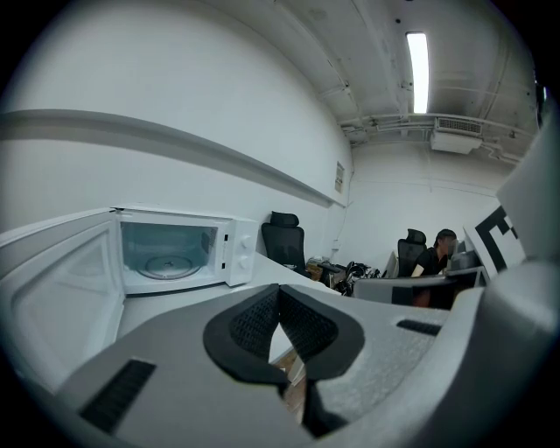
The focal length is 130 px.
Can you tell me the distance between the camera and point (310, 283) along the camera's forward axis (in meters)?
0.582

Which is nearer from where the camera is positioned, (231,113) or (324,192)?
(231,113)

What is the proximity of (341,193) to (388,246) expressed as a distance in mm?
1472

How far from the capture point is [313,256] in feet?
7.670

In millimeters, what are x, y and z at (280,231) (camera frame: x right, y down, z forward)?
(16, 106, 1386)

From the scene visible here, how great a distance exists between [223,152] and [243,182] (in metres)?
0.317

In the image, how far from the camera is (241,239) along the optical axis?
1.429 feet

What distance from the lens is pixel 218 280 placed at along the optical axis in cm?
42.6

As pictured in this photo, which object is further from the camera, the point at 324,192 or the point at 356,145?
the point at 356,145

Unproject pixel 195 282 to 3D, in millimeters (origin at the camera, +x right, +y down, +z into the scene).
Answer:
(-272, 199, 367)

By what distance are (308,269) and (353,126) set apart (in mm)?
2918

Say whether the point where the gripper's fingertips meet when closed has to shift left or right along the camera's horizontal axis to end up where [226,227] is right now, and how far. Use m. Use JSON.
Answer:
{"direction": "left", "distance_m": 0.184}

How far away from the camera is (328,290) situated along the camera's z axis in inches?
20.63

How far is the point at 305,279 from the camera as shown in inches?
24.01

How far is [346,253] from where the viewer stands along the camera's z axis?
9.080 ft

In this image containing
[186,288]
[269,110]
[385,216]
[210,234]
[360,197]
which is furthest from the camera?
[360,197]

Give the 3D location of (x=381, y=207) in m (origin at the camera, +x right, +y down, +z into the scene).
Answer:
(2.169, -0.288, 2.364)

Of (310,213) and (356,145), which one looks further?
(356,145)

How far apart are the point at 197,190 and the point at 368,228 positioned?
3043 millimetres

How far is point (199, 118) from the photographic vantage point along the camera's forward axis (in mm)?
677

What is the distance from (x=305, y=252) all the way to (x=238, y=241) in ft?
6.108

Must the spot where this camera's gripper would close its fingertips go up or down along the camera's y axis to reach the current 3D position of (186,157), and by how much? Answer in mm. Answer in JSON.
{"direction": "up", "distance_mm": 527}

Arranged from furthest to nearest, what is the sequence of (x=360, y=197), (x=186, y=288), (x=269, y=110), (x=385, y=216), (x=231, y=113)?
(x=360, y=197)
(x=385, y=216)
(x=269, y=110)
(x=231, y=113)
(x=186, y=288)

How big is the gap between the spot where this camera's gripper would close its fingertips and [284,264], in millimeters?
1130

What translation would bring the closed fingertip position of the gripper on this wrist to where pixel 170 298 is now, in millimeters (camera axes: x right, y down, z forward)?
(-332, 178, 184)

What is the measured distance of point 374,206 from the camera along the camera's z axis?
2.462m

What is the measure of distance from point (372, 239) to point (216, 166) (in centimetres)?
300.6
